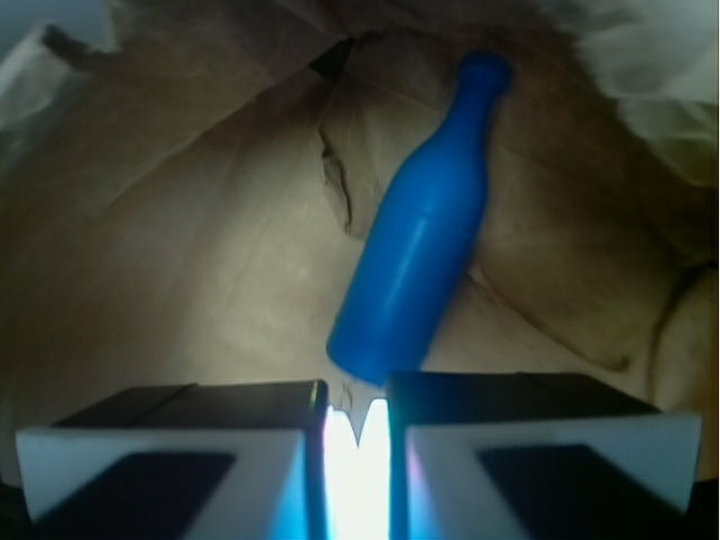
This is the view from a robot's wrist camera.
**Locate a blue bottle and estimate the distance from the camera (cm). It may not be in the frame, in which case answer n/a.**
<423, 236>, 11.0 centimetres

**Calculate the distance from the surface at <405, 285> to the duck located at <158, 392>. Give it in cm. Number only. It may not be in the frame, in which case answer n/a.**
n/a

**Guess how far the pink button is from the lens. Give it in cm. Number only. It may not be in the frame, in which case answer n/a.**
n/a

